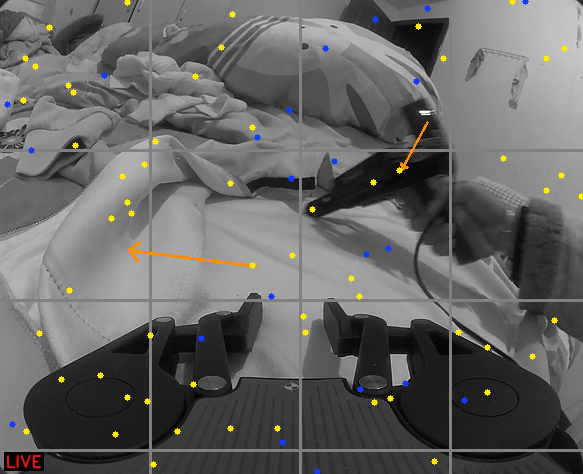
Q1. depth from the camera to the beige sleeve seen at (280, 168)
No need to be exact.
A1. 35 cm

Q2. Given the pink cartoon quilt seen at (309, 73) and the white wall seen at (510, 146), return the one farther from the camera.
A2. the white wall

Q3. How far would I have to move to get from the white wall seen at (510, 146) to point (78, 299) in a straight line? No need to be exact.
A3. 193 cm

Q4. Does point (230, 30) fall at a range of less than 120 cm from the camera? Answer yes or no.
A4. yes

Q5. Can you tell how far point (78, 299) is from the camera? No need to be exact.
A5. 8 cm

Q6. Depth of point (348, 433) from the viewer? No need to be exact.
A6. 5 cm

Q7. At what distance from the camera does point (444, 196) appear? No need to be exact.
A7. 25 cm

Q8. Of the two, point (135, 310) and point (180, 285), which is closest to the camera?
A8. point (135, 310)

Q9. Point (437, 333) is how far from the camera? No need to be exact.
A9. 8 cm

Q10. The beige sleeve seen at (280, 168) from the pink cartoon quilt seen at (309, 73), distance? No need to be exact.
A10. 42 cm

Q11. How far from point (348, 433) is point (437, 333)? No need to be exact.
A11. 6 cm

